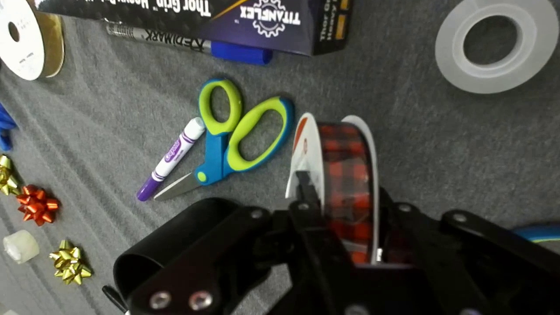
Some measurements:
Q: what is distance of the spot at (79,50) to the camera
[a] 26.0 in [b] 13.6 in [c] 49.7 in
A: [b] 13.6 in
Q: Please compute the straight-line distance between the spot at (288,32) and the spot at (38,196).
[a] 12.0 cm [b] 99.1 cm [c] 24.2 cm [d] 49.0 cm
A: [d] 49.0 cm
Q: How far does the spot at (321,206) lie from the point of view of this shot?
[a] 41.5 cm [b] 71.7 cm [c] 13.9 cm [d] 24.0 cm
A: [c] 13.9 cm
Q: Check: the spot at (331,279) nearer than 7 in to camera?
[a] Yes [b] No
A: [a] Yes
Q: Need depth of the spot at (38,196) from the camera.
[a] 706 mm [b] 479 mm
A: [b] 479 mm
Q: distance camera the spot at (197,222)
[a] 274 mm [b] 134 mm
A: [a] 274 mm
